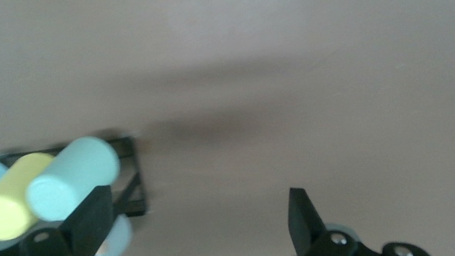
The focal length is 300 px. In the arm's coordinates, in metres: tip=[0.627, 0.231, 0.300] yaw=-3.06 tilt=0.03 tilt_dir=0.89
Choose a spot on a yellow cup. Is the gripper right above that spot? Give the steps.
Yellow cup: pixel (2, 215)
Spot straight below the gripper: (218, 96)
Gap right in the picture ≈ -0.229 m
Gap up in the picture ≈ -0.099 m
Picture right, in the arm's axes = (cos(yaw), sin(yaw)) = (cos(-3.06), sin(-3.06)) = (-0.997, -0.082)
Picture up, in the arm's axes = (-sin(yaw), cos(yaw)) = (0.082, -0.997)
Move = gap right × picture right + gap up × picture up = -0.229 × (-0.997, -0.082) + (-0.099) × (0.082, -0.997) = (0.220, 0.117) m
Goal = tip + move = (0.627, 0.231) + (0.220, 0.117) = (0.847, 0.348) m
Length of the move = √(0.220² + 0.117²) = 0.249 m
Lined up (within 0.02 m)? 0.249 ≥ 0.02, so no
